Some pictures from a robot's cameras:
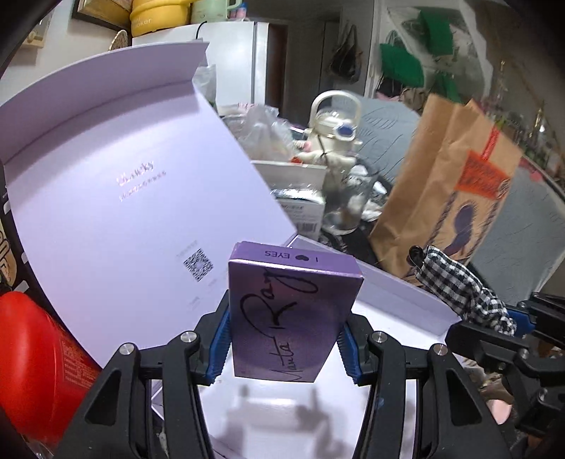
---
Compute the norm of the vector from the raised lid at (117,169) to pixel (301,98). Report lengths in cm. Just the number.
336.7
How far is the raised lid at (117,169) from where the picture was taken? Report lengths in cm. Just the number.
12.3
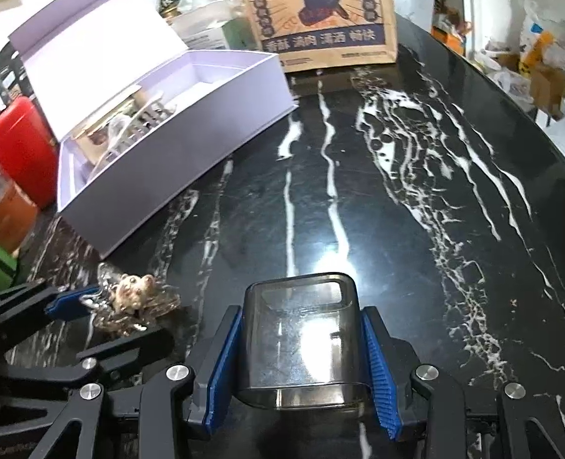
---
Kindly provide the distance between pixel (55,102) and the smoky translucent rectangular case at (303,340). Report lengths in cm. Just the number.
45.4
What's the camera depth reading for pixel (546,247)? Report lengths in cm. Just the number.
11.9
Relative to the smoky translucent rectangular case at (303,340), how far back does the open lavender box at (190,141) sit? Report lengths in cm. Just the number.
13.5
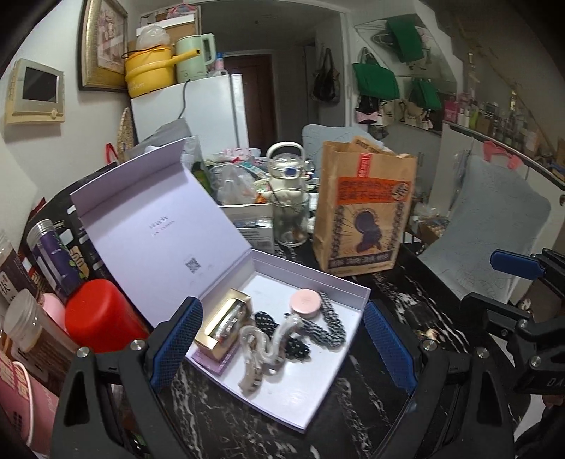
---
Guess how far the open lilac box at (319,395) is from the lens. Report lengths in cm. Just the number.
22.6
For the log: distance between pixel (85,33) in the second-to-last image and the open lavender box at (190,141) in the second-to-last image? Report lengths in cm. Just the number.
35.0
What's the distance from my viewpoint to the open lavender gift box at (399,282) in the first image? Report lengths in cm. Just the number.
19.7
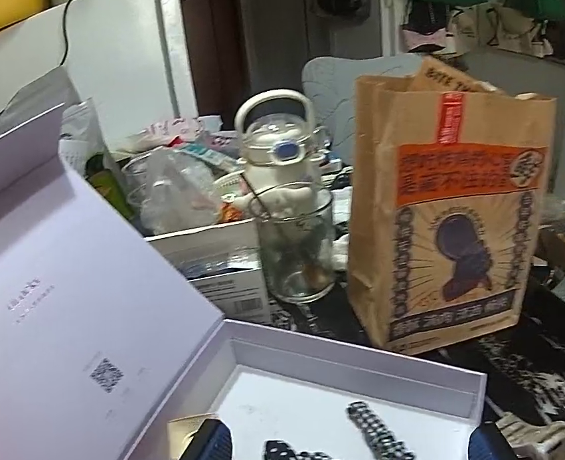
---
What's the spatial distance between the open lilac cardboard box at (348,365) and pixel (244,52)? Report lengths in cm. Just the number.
376.9
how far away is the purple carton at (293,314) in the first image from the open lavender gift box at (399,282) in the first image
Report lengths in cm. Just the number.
16.5
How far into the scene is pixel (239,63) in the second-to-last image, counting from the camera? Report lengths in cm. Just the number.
269.0
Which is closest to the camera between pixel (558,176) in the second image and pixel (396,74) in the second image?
pixel (558,176) in the second image
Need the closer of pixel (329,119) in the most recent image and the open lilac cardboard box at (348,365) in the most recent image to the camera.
open lilac cardboard box at (348,365) in the most recent image
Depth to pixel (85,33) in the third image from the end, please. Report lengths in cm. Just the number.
32.8
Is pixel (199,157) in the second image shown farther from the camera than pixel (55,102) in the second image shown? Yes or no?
no
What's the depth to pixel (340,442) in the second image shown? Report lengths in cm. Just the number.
10.3
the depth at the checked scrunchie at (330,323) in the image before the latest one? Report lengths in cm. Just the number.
29.6
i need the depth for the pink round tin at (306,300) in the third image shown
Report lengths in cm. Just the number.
33.4
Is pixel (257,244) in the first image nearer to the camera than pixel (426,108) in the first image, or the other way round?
pixel (257,244) in the first image
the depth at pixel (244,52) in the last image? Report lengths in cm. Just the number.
359.1
